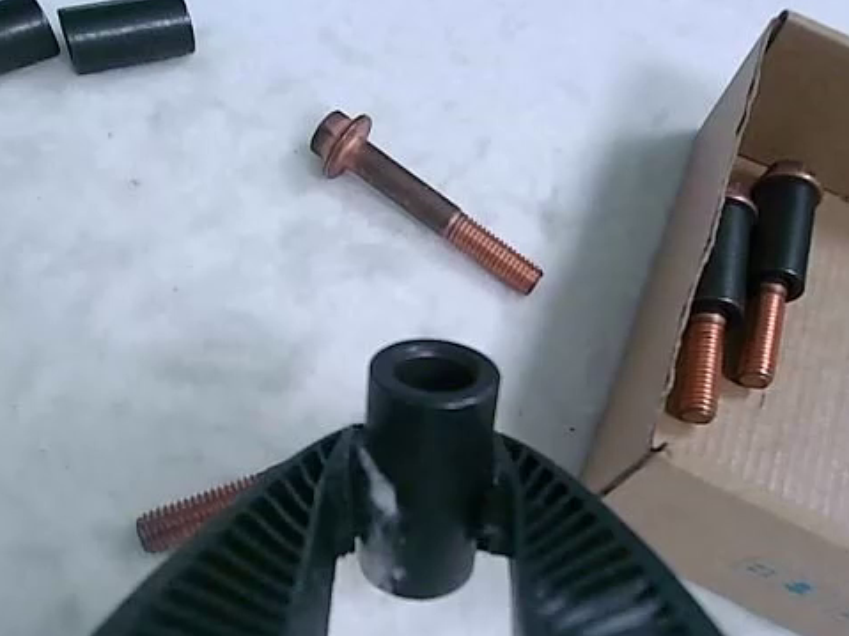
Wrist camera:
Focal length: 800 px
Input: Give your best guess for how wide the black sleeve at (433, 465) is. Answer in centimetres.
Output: 2.1 centimetres
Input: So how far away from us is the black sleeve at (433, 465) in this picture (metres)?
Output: Estimated at 0.119 metres.
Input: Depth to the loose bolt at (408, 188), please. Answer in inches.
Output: The camera is 8.8 inches from the loose bolt at (408, 188).
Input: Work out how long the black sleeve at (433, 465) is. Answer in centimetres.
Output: Best guess, 4.2 centimetres.
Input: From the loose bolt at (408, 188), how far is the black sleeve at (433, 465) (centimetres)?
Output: ~12.3 centimetres
